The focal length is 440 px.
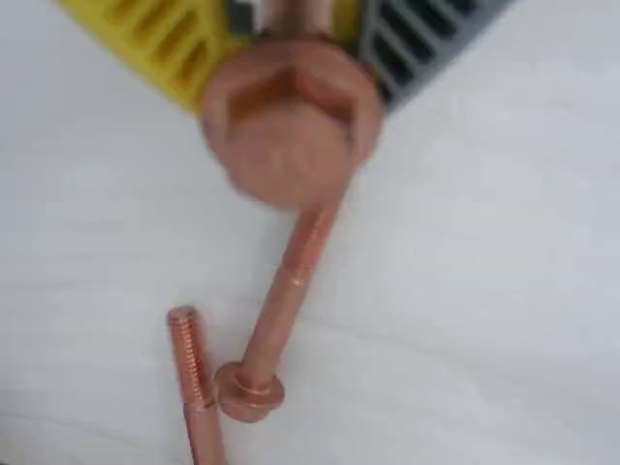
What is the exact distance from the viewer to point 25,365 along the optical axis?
184 mm

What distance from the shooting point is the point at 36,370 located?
18.4 cm

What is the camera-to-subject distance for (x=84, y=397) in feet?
0.607

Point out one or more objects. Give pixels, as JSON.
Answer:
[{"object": "copper bolt", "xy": [292, 121]}]
